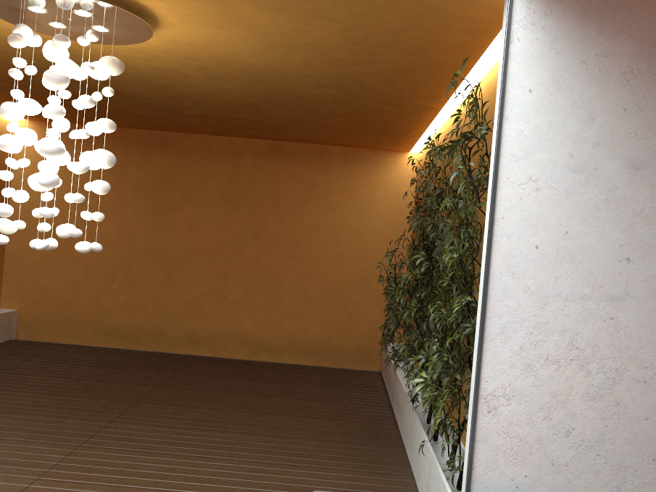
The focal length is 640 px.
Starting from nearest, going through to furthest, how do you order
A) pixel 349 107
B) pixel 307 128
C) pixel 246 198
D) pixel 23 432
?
pixel 23 432 → pixel 349 107 → pixel 307 128 → pixel 246 198

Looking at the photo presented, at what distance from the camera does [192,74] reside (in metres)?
5.46

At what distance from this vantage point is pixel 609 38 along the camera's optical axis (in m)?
2.99

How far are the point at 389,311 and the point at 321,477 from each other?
131cm

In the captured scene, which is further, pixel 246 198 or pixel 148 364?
pixel 246 198

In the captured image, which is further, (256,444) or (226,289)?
(226,289)

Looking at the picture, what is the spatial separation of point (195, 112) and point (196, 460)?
3966 millimetres

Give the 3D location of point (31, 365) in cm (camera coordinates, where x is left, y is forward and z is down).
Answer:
(334, 728, 135)

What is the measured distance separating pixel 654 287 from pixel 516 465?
106 cm

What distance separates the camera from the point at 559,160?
2997 millimetres

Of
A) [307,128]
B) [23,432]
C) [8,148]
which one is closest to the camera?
[8,148]

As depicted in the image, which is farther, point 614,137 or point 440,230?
point 440,230

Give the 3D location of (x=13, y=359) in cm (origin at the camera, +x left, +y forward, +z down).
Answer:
(367, 754, 132)

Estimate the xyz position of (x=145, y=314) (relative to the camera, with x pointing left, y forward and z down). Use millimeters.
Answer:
(2486, 8780, 927)

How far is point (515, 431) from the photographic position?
9.86 ft

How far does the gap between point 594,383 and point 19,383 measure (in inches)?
220

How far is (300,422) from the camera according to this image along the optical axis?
234 inches

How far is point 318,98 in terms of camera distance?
5911 mm

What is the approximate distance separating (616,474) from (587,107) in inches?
67.8

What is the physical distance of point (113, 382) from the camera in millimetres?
6806

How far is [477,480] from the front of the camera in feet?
9.87

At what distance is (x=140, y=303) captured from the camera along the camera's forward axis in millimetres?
8785

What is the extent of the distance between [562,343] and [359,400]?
4.21 meters
